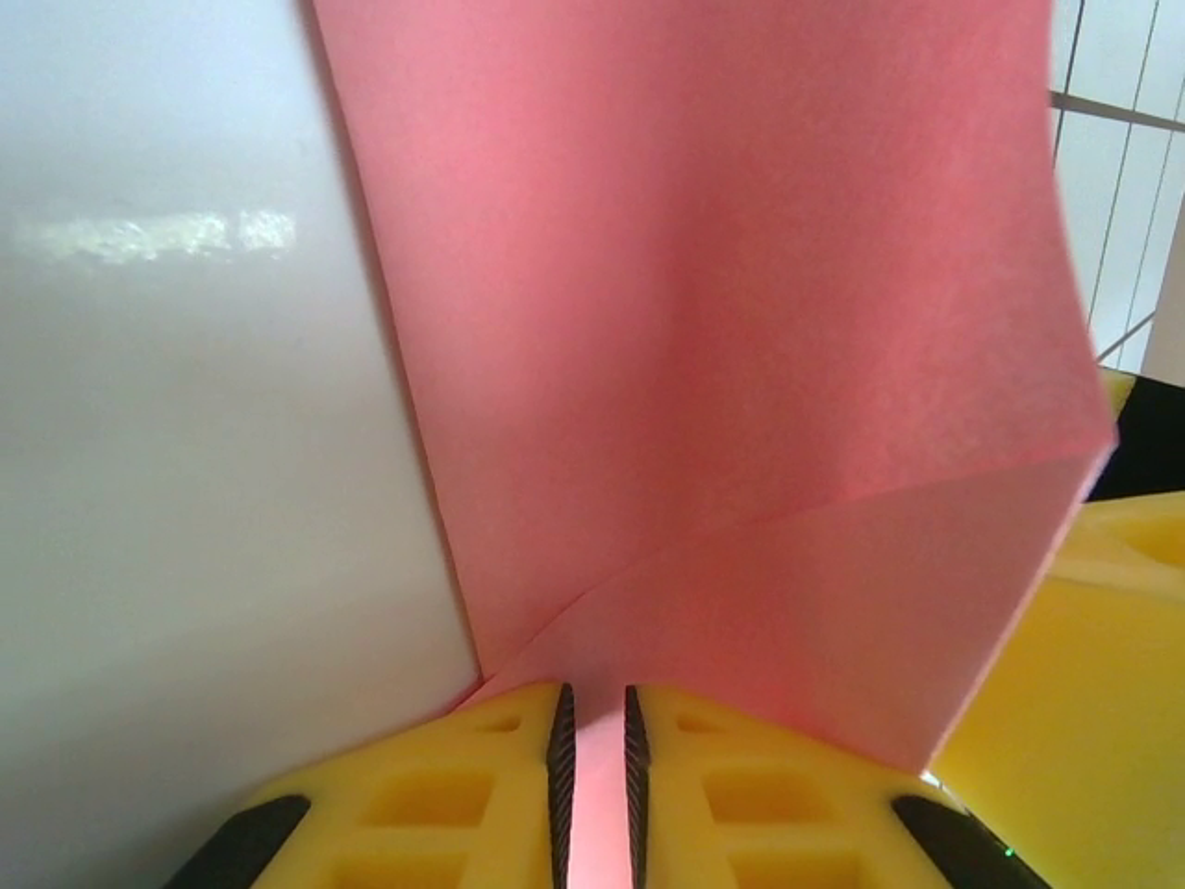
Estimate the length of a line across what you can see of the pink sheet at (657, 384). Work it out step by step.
Real size ≈ 6.2 cm
Edges: (410, 384), (1097, 384)
Apparent size = 1097 - 410 = 687 px
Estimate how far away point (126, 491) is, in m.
0.055
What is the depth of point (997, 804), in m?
0.067
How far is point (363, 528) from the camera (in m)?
0.070
